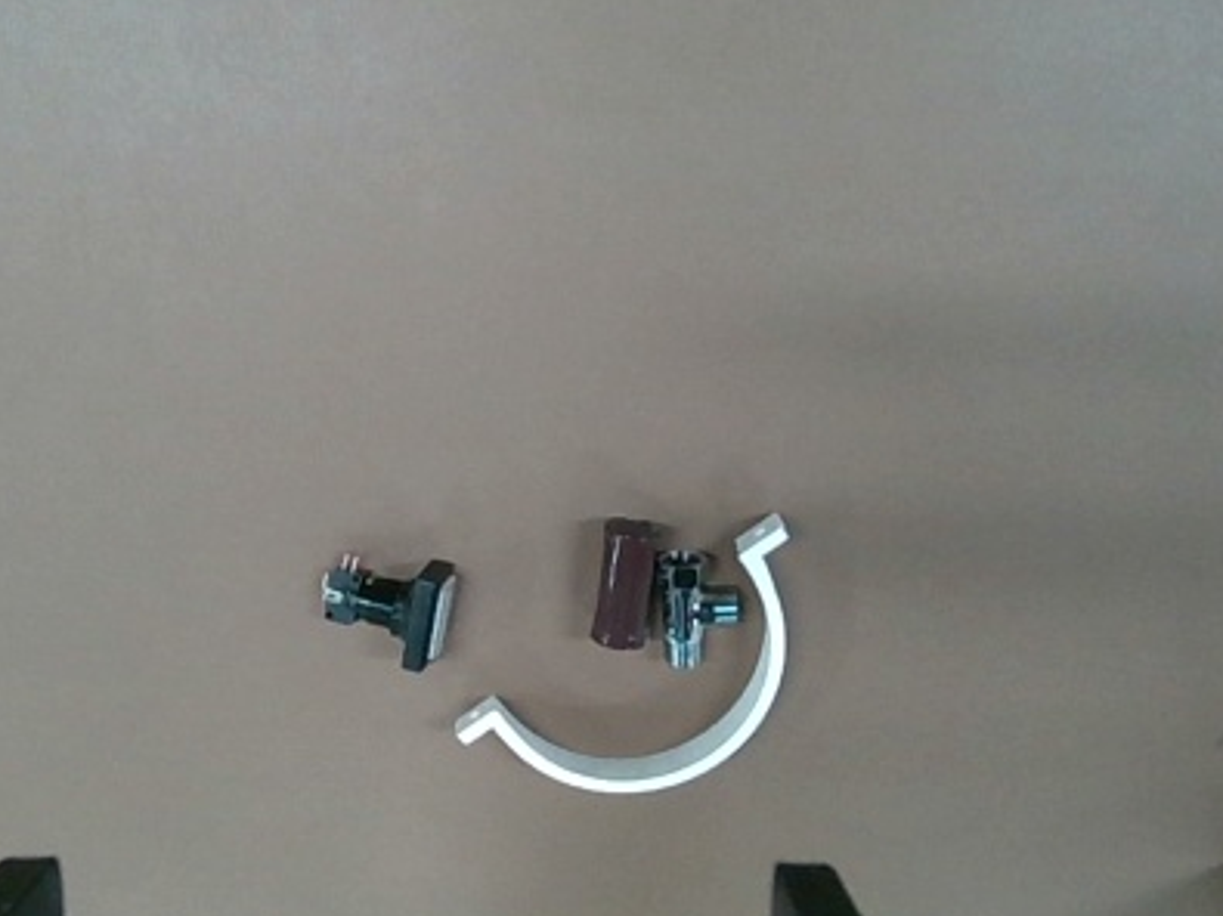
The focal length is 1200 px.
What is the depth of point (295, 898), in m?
0.677
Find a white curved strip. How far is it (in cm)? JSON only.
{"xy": [645, 775], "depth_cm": 63.1}
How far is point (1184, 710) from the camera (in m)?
0.625
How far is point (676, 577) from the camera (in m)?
0.598
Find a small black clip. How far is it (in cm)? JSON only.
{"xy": [394, 611], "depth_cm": 60.7}
